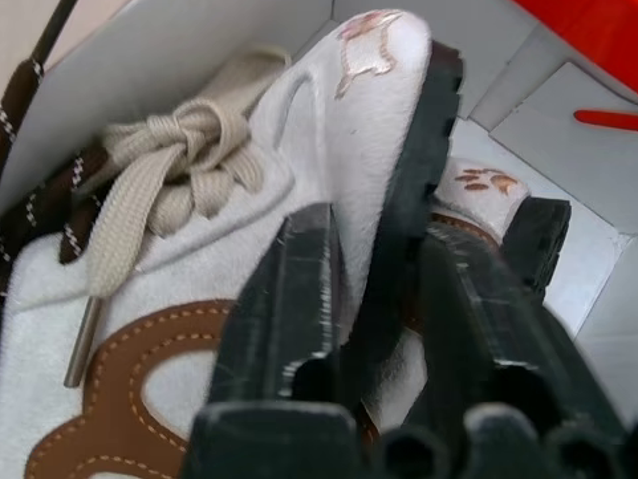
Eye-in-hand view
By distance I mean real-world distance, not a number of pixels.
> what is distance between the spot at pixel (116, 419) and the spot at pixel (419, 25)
10.3 centimetres
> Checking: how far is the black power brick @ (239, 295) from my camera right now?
No black power brick in this image
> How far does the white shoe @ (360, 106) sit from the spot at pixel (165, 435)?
7.7 centimetres
